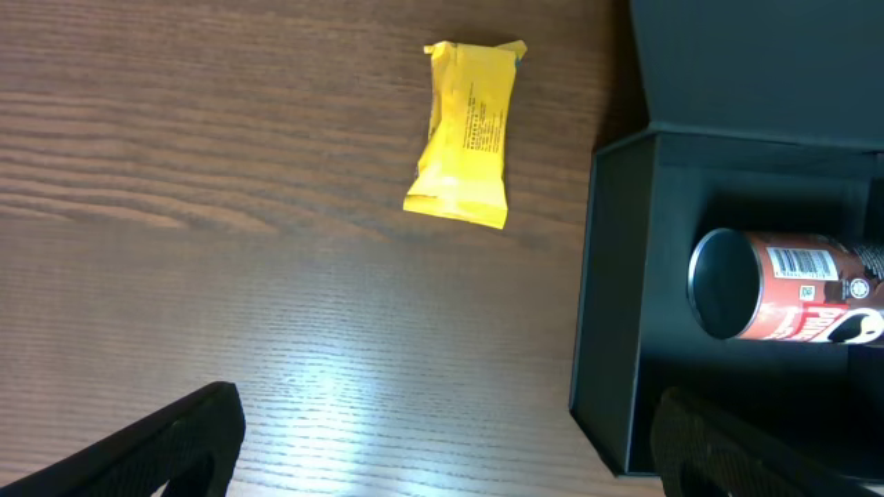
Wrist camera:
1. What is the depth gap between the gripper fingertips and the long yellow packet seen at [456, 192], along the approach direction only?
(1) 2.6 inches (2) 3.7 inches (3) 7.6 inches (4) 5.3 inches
(3) 7.6 inches
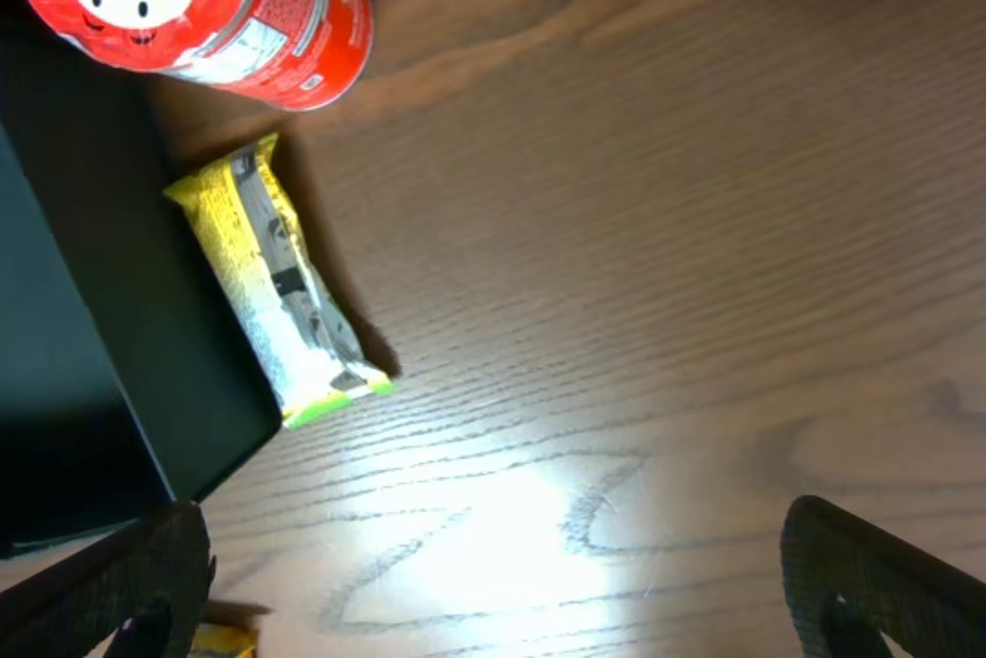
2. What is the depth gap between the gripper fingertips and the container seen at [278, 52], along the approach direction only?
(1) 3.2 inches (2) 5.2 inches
(2) 5.2 inches
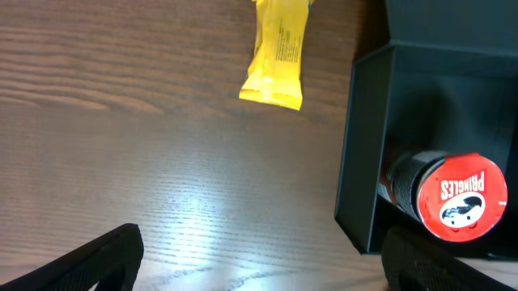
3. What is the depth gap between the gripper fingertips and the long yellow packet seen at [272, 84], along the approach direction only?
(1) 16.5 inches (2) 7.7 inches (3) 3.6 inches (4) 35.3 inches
(2) 7.7 inches
